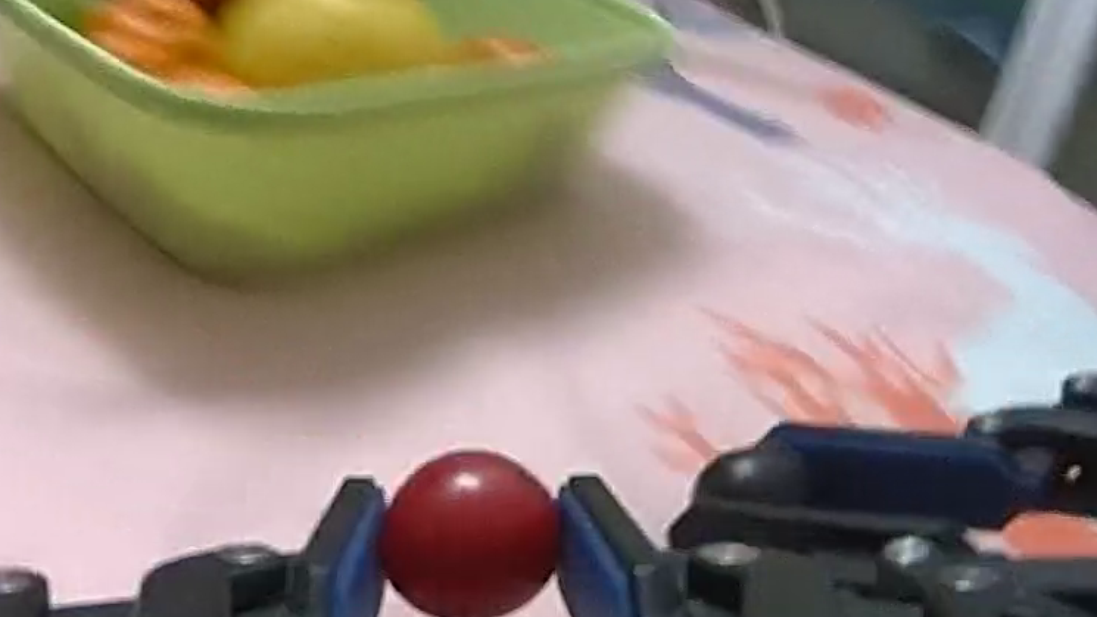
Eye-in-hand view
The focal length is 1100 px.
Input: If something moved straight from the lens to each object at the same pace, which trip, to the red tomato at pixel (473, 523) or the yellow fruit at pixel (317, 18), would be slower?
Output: the yellow fruit
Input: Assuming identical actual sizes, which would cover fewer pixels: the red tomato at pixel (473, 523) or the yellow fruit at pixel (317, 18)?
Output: the yellow fruit
